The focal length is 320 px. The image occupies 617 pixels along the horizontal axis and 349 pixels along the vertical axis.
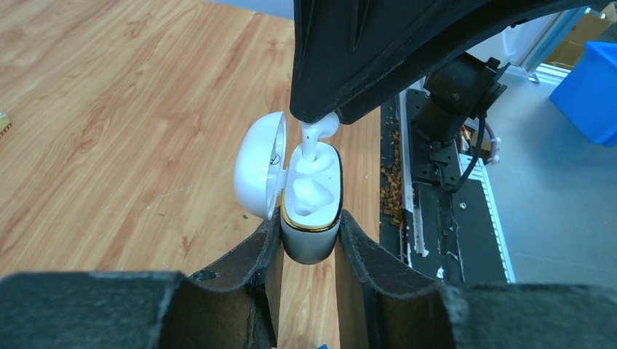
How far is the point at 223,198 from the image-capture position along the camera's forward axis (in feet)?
1.180

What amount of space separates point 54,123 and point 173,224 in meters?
0.211

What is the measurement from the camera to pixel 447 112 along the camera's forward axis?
42.7cm

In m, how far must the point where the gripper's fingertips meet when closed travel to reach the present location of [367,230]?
0.230

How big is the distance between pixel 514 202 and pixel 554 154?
16.2 centimetres

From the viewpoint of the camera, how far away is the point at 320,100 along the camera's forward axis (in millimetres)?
119

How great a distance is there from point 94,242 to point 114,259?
0.029 metres

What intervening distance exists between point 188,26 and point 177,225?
1.312 ft

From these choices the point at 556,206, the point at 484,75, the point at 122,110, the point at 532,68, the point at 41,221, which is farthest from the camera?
the point at 532,68

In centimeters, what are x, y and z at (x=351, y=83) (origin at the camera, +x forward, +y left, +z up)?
(11.0, -1.3, 3.3)

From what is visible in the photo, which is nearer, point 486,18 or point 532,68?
point 486,18

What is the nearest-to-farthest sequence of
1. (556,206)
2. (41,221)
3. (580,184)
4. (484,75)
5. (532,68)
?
(41,221) < (484,75) < (556,206) < (580,184) < (532,68)

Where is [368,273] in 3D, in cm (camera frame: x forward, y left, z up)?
(7.7, -1.3, -2.4)

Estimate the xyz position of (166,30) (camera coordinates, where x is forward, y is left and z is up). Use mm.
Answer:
(536, 253, 252)

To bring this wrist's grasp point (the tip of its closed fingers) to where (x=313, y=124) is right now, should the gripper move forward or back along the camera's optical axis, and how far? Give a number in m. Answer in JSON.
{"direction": "back", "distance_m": 0.020}

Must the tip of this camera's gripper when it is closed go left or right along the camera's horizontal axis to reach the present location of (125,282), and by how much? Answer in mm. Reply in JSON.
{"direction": "left", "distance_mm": 19}

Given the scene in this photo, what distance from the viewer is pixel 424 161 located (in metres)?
0.444

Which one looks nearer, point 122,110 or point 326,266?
point 326,266

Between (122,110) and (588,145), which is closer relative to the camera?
(122,110)

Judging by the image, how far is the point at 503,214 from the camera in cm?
41.6

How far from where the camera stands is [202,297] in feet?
0.131

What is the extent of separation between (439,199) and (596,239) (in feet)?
0.730

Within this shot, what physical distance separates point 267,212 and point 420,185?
0.357 metres

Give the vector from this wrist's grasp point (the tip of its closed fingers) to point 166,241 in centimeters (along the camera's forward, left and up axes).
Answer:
(16.8, 14.8, -4.8)

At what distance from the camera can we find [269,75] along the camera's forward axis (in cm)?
51.0

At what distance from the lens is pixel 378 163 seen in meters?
0.436

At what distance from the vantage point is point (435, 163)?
445 mm
